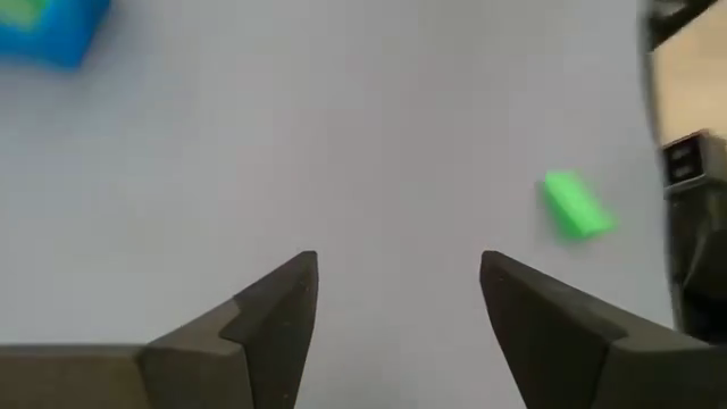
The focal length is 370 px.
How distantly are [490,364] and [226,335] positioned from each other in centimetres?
25.2

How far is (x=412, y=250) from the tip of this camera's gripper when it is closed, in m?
0.17

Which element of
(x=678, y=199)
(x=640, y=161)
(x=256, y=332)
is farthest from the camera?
(x=640, y=161)

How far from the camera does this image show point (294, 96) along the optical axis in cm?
30.3

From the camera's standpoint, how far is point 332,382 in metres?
0.24

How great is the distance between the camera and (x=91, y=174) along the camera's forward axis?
0.26 m

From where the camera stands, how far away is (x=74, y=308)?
0.751 feet

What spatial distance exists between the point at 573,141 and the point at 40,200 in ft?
1.40

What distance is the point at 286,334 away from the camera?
0.08 meters

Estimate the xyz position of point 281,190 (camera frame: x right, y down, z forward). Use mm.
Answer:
(-64, -13, 277)

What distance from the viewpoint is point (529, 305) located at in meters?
0.08

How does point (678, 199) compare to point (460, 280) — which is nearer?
point (460, 280)

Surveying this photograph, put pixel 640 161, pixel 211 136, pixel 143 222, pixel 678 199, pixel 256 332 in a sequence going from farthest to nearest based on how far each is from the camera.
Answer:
pixel 640 161 > pixel 678 199 > pixel 211 136 > pixel 143 222 > pixel 256 332

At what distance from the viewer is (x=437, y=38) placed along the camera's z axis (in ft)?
1.15

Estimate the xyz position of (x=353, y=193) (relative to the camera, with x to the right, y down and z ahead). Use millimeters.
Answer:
(-10, -11, 286)

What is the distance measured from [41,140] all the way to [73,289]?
11.0 centimetres

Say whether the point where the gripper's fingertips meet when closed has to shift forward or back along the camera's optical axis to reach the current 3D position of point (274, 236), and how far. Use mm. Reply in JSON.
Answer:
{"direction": "forward", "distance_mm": 156}

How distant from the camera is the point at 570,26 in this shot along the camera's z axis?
0.39 m

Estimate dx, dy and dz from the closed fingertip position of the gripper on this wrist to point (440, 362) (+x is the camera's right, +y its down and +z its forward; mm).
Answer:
(42, 91, 150)

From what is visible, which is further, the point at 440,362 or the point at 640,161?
the point at 640,161

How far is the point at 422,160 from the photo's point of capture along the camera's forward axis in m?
0.31

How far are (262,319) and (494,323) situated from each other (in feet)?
0.20

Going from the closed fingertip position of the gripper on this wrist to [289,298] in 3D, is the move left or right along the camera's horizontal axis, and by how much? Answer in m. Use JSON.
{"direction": "left", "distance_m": 0.027}

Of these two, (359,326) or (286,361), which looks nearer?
(286,361)

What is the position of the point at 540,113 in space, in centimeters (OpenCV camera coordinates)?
(16.3, -8.9, 34.4)

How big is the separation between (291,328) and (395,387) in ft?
0.65

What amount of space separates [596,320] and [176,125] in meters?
0.29
